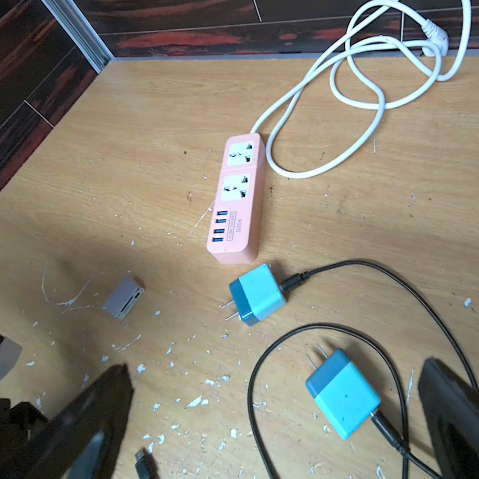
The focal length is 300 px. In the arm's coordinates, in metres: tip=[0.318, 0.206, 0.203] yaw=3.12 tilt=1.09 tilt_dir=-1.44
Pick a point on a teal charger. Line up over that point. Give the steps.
Teal charger: pixel (343, 400)
Spot straight below the gripper: (331, 410)
Gap right in the image ≈ 0.010 m
Gap up in the image ≈ 0.005 m
Image right, in the arm's axes = (cos(yaw), sin(yaw)) = (cos(3.12), sin(3.12)) = (-1.000, 0.022)
Image up, in the arm's axes = (-sin(yaw), cos(yaw)) = (-0.022, -1.000)
Move = gap right · image right + gap up · image up = 0.010 · (-1.000, 0.022) + 0.005 · (-0.022, -1.000) = (-0.010, -0.005) m
New position = tip + move = (0.318, 0.206) + (-0.010, -0.005) = (0.308, 0.201) m
Length of the move = √((-0.010)² + (-0.005)²) = 0.011 m
Lined up to begin with (within 0.02 m)? 0.011 < 0.02, so yes
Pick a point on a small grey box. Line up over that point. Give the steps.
Small grey box: pixel (124, 297)
Spot straight below the gripper: (331, 410)
Gap right in the image ≈ -0.230 m
Gap up in the image ≈ 0.106 m
Image right, in the arm's axes = (cos(yaw), sin(yaw)) = (cos(3.12), sin(3.12)) = (-1.000, 0.022)
Image up, in the arm's axes = (-sin(yaw), cos(yaw)) = (-0.022, -1.000)
Move = gap right · image right + gap up · image up = -0.230 · (-1.000, 0.022) + 0.106 · (-0.022, -1.000) = (0.228, -0.111) m
New position = tip + move = (0.318, 0.206) + (0.228, -0.111) = (0.546, 0.095) m
Length of the move = √(0.228² + (-0.111)²) = 0.254 m
Lined up to begin with (within 0.02 m)? 0.254 ≥ 0.02, so no
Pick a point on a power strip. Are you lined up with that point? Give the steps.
Power strip: pixel (238, 200)
Spot straight below the gripper: (331, 410)
Gap right in the image ≈ -0.083 m
Gap up in the image ≈ 0.191 m
Image right, in the arm's axes = (cos(yaw), sin(yaw)) = (cos(3.12), sin(3.12)) = (-1.000, 0.022)
Image up, in the arm's axes = (-sin(yaw), cos(yaw)) = (-0.022, -1.000)
Move = gap right · image right + gap up · image up = -0.083 · (-1.000, 0.022) + 0.191 · (-0.022, -1.000) = (0.079, -0.193) m
New position = tip + move = (0.318, 0.206) + (0.079, -0.193) = (0.397, 0.013) m
Length of the move = √(0.079² + (-0.193)²) = 0.209 m
Lined up (within 0.02 m)? 0.209 ≥ 0.02, so no
